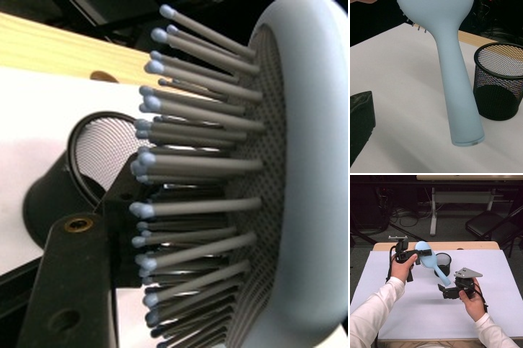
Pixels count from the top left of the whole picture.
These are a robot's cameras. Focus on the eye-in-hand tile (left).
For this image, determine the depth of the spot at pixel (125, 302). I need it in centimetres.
28.8cm

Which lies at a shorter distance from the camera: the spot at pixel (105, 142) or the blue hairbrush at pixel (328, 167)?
the blue hairbrush at pixel (328, 167)

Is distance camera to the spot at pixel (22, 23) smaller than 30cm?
no

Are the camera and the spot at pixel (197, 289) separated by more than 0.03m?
yes

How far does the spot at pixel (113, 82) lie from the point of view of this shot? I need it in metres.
0.450m

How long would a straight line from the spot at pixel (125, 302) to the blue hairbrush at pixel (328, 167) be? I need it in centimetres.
26.9cm

